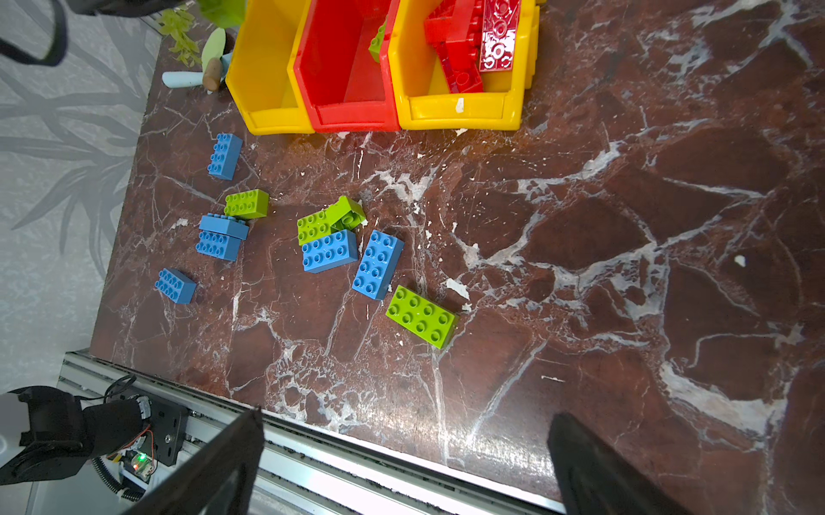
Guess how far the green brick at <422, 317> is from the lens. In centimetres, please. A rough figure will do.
About 27 centimetres.
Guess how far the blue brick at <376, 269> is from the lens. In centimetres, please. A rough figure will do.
About 30 centimetres.
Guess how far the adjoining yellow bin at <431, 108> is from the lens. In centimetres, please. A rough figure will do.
About 28 centimetres.
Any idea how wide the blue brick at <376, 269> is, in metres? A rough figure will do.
Looks like 0.04 metres.
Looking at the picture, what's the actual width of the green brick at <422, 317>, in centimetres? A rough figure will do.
3 centimetres
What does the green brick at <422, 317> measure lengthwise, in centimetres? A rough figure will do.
Somewhere around 7 centimetres.
